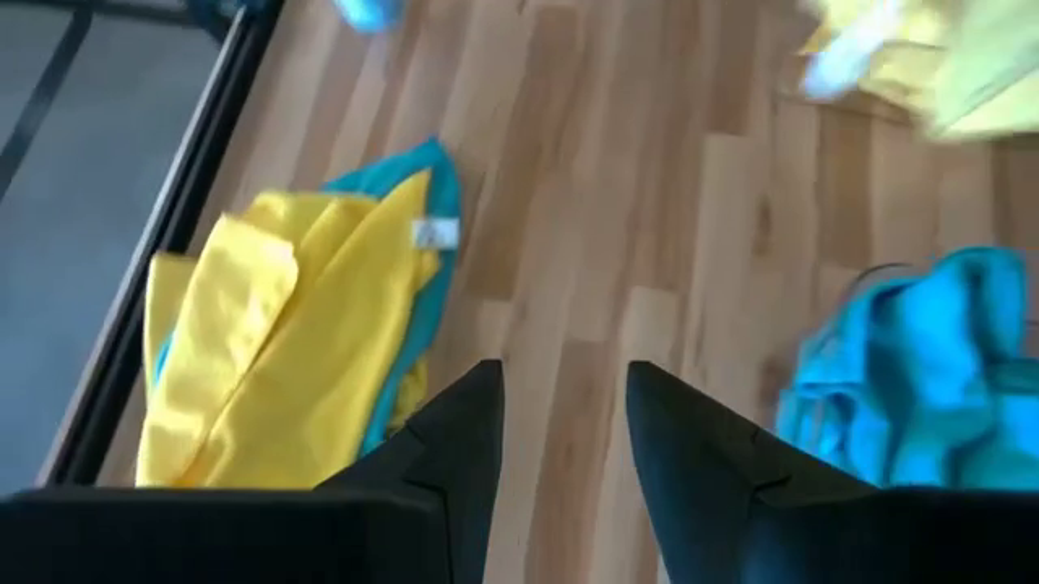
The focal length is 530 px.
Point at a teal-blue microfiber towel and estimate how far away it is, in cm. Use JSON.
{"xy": [911, 396], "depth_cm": 28.4}
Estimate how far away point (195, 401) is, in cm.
33.3
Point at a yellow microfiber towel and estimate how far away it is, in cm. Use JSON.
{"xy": [283, 310], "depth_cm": 35.3}
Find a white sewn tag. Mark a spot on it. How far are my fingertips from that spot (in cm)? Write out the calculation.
Where the fingertips would meet: at (572, 388), depth ≈ 11.0 cm
White sewn tag: at (434, 232), depth ≈ 38.6 cm
Forward = object depth − fingertip depth = 38.6 − 11.0 = 27.6 cm
Right of the fingertips ≈ -7.6 cm
Down from the fingertips ≈ -6.6 cm
Total distance = √(forward² + right² + down²) = √(27.6² + (-7.6)² + (-6.6)²) = 29.4 cm
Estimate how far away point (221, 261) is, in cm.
37.4
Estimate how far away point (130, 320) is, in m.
0.401
